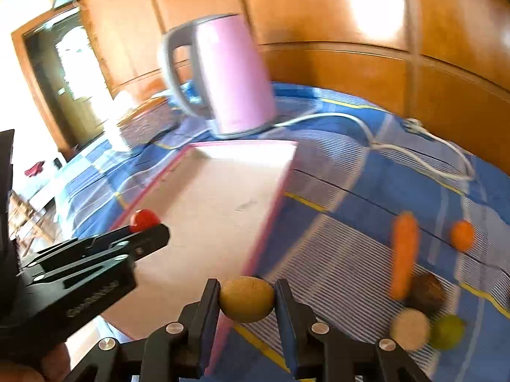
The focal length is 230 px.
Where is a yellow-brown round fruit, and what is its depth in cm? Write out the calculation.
Location: (247, 300)
Edges: (247, 276), (247, 323)
Size in pixels = 323 - 276 = 47 px
Physical size ≈ 2.3 cm
Distance from the camera = focal length × physical size / size in pixels = 230 × 2.3 / 47 = 11.3 cm
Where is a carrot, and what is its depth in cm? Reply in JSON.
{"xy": [405, 251], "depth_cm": 17.1}
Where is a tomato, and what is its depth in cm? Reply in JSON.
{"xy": [144, 220], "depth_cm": 17.1}
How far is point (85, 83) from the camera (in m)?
2.453
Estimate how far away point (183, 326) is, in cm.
7.7
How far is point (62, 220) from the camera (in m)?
0.400
